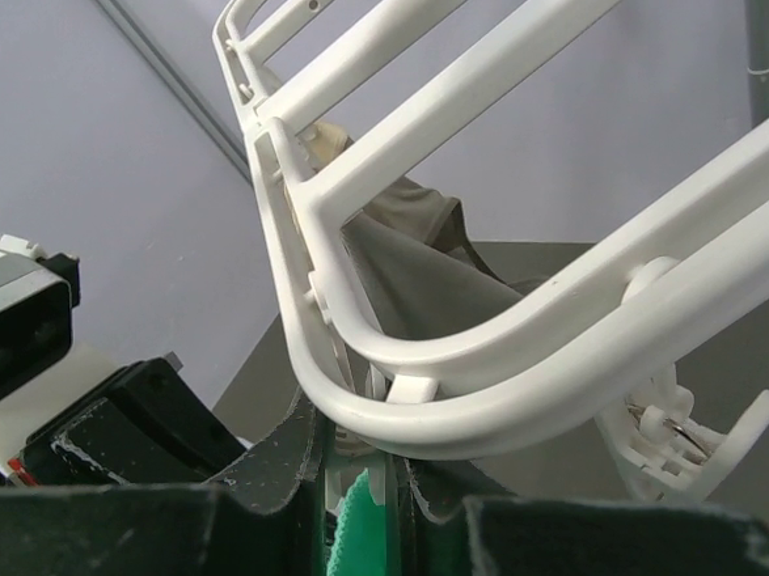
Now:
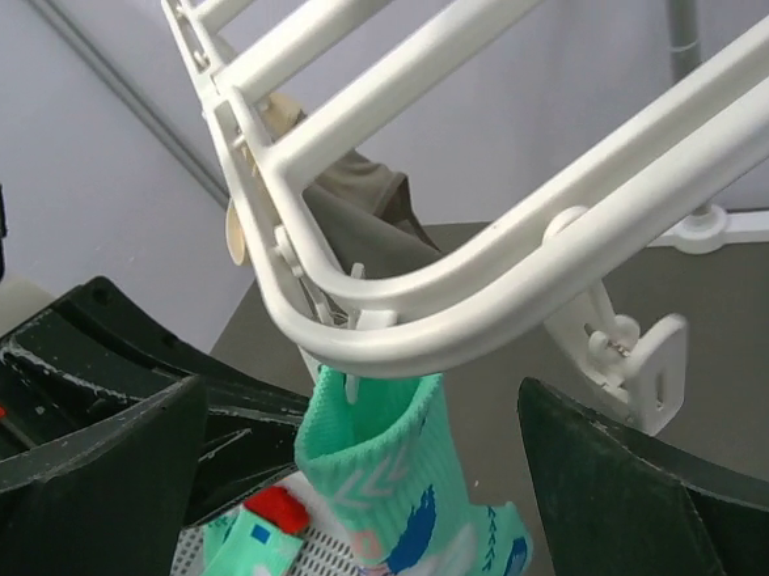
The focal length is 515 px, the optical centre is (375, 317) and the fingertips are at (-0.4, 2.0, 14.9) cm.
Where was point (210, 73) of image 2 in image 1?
[253, 105]
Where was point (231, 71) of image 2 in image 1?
[273, 102]
